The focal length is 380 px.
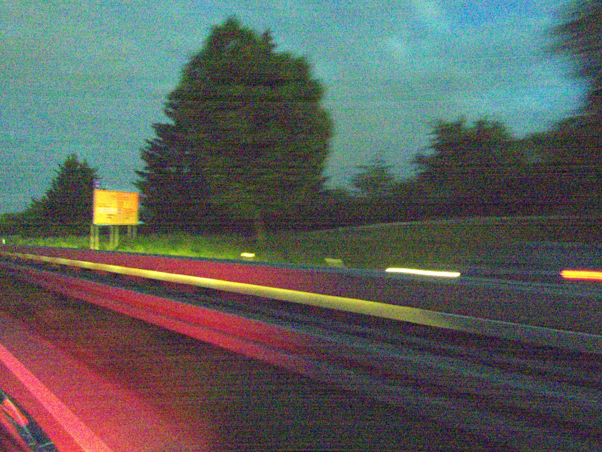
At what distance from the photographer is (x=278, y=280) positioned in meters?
13.9

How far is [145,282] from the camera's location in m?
12.3

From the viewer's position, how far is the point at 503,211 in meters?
21.1

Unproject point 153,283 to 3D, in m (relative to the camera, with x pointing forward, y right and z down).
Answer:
(12.12, -4.69, 1.78)

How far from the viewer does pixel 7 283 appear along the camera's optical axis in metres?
8.01

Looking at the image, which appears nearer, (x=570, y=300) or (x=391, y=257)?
(x=570, y=300)

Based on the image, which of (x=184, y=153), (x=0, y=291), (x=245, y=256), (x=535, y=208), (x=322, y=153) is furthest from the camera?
(x=184, y=153)

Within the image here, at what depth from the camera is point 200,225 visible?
4063 centimetres

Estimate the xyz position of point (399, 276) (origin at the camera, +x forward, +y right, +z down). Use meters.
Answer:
(15.64, 4.16, 2.06)

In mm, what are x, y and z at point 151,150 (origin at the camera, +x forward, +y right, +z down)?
(45273, -17694, -8718)

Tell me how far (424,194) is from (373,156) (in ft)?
16.4

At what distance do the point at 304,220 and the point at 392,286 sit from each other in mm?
18701

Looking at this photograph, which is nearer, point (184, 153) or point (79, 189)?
point (184, 153)

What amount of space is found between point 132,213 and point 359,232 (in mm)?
27102

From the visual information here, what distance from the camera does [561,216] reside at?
15.5 meters

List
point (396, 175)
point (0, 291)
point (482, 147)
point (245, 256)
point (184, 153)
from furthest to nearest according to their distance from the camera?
point (184, 153), point (482, 147), point (396, 175), point (245, 256), point (0, 291)

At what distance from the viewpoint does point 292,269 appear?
65.8ft

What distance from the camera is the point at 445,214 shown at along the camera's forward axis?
22.9 metres

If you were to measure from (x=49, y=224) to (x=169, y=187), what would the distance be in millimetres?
43399

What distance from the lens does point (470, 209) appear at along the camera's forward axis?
866 inches

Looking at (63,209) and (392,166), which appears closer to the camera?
(392,166)

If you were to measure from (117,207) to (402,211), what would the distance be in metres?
28.5

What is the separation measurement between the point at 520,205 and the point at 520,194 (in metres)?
0.57
